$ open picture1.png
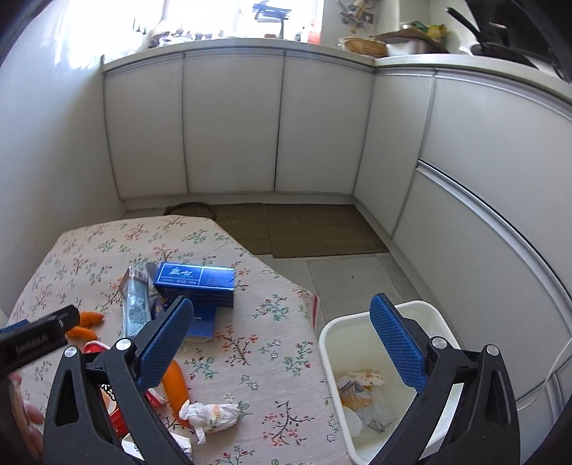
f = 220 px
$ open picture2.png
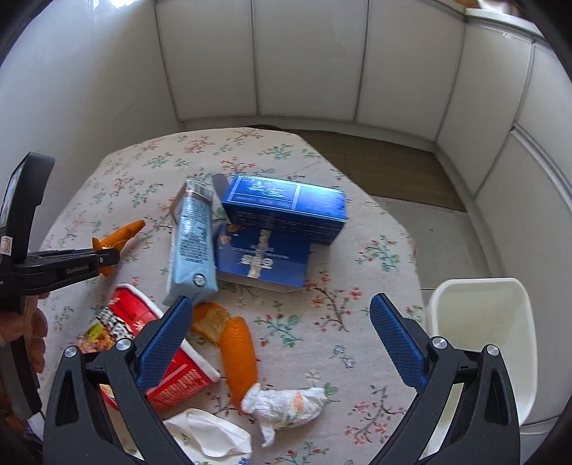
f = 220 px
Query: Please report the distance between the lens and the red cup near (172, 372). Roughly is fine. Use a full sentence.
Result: From the lens, the red cup near (172, 372) is about 0.12 m away.
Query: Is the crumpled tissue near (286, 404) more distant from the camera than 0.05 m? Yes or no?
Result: Yes
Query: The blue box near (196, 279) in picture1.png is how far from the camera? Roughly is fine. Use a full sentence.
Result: The estimated depth of the blue box near (196, 279) in picture1.png from the camera is 0.26 m.
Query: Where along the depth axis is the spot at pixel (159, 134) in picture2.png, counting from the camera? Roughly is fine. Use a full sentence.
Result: The spot at pixel (159, 134) in picture2.png appears at a camera distance of 0.75 m.
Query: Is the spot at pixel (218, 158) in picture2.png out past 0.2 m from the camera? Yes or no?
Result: Yes
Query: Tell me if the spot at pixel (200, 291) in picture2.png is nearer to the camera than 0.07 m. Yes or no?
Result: No
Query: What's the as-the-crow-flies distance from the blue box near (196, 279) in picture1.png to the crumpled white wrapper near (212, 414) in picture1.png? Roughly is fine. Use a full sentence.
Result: Taking depth into account, the blue box near (196, 279) in picture1.png and the crumpled white wrapper near (212, 414) in picture1.png are 0.16 m apart.
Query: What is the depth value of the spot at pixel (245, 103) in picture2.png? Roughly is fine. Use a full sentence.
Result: Relative to the camera, the spot at pixel (245, 103) in picture2.png sits at a depth of 0.78 m.
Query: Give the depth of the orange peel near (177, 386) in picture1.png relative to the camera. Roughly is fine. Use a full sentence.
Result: From the lens, the orange peel near (177, 386) in picture1.png is about 0.17 m away.
